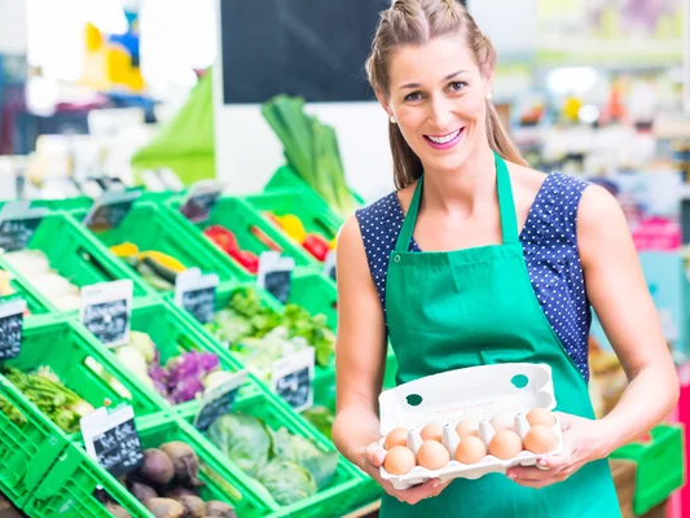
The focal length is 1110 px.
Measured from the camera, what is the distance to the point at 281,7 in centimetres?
460

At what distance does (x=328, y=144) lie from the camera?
4453mm

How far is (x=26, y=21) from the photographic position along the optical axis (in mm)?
10968

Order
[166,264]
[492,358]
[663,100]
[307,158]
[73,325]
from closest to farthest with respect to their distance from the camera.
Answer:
[492,358] → [73,325] → [166,264] → [307,158] → [663,100]

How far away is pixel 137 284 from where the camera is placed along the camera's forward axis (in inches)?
125

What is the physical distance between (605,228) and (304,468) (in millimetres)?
1237

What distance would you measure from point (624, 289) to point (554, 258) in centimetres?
13

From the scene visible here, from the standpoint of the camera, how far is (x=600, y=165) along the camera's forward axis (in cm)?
709

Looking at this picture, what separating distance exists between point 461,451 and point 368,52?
3.18 metres

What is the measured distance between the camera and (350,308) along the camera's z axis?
209 centimetres

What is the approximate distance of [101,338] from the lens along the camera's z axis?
2.88m

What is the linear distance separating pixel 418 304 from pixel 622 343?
36 centimetres

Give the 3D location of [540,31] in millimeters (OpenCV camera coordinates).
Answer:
(1364, -1586, 7730)

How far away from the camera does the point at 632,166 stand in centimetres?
708

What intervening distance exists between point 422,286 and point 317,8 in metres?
2.90

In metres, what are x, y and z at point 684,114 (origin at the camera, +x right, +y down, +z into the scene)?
(2.09, -0.89, 6.84)

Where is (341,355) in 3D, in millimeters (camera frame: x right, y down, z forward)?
(-7, 184, 2111)

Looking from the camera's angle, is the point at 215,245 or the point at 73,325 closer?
the point at 73,325

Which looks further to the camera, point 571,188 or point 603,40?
point 603,40

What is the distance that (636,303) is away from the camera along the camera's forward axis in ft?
6.34

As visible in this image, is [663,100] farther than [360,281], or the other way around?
[663,100]

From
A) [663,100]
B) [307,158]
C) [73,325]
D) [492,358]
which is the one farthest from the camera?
[663,100]

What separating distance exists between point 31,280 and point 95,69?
8.78 m
